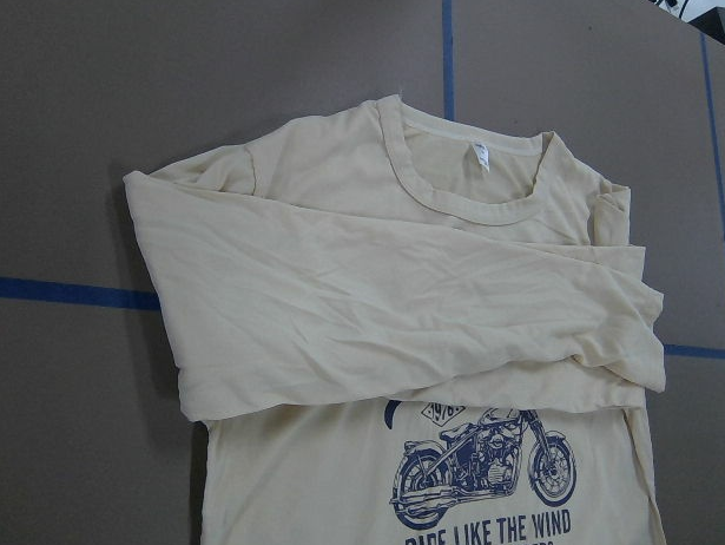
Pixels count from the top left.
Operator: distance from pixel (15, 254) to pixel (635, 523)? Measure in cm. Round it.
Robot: ~50 cm.
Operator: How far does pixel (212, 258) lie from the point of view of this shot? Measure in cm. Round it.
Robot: ~31 cm.
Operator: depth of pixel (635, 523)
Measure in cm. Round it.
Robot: ~46 cm.
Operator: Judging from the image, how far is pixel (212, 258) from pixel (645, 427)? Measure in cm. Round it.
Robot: ~40 cm.
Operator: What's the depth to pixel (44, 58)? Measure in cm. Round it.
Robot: ~30 cm.
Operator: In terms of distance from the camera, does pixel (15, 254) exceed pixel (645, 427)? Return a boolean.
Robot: False
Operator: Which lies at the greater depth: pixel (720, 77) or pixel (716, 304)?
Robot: Pixel (720, 77).
